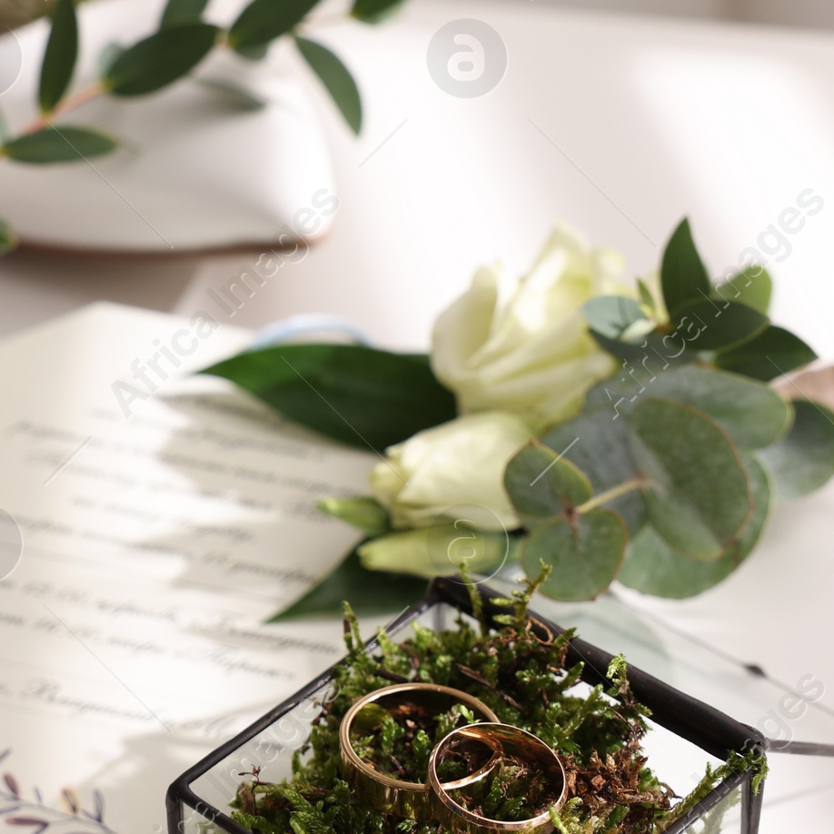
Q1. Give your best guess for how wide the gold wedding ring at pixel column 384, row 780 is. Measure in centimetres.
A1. Just about 2.0 cm.

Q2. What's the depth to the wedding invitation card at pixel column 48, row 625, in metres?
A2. Looks like 0.406 m.

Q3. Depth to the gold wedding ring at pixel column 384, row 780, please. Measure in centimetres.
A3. I'd estimate 32.4 cm.

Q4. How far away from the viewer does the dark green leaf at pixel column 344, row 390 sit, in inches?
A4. Approximately 17.2 in.

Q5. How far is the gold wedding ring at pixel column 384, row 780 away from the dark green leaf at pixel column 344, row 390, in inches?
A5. Estimated: 4.9 in.

